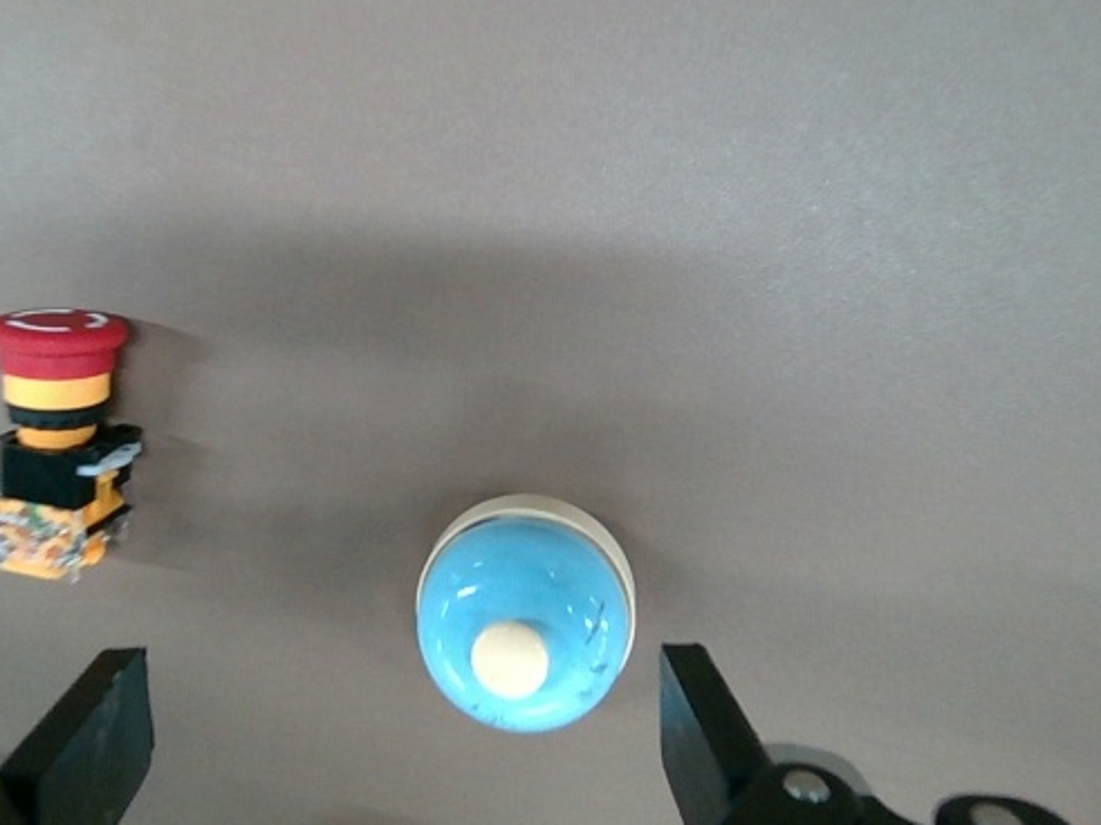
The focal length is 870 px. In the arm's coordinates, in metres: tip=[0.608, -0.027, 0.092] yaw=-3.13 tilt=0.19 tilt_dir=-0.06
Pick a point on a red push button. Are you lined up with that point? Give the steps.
Red push button: pixel (54, 341)
Where the gripper would land: (472, 528)
Error right in the picture: about -0.117 m
Error up in the picture: about 0.053 m
Picture right, in the arm's axes = (cos(yaw), sin(yaw)) = (cos(-3.13), sin(-3.13)) = (-1.000, -0.012)
Picture up, in the arm's axes = (-sin(yaw), cos(yaw)) = (0.012, -1.000)
Move = error right * picture right + error up * picture up = -0.117 * (-1.000, -0.012) + 0.053 * (0.012, -1.000) = (0.118, -0.052) m
New position = tip + move = (0.608, -0.027) + (0.118, -0.052) = (0.726, -0.079) m
Length of the move = sqrt(0.118^2 + (-0.052)^2) = 0.129 m
Lined up (within 0.02 m)? 0.129 >= 0.02, so no
